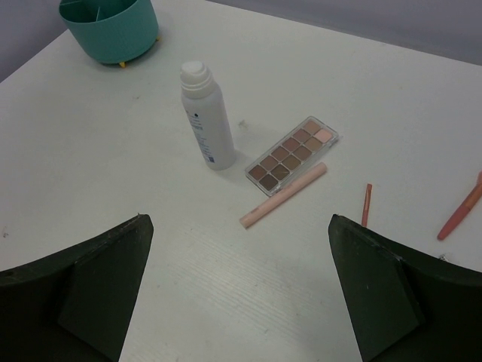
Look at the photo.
Query: If a vertical line is drawn on the image halfway between the pinkish-brown palette and the white bottle at pixel (203, 102), is the white bottle at pixel (203, 102) to its right or left?
1. left
2. right
Result: 1
Query: Which side edge of the image is the white bottle at pixel (203, 102) not nearer to than the pinkish-brown palette, left or right?
1. right
2. left
Result: 1
